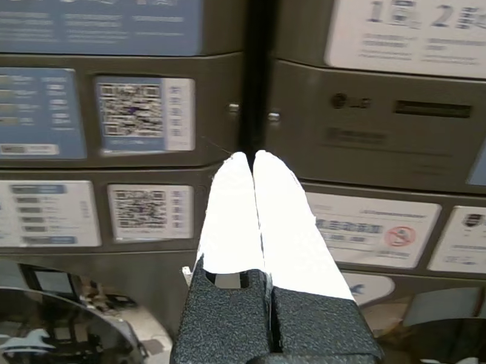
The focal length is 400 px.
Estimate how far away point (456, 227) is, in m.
0.471
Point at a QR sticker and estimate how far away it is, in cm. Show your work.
Pixel: (151, 208)
Edges: (112, 212), (191, 212)
Size in pixels = 191 - 112 = 79 px
True size ≈ 9.9 cm
Depth = focal length · true size / size in pixels = 400 · 9.9 / 79 = 50.1 cm
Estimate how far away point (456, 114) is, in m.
0.394
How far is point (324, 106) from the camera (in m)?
0.403
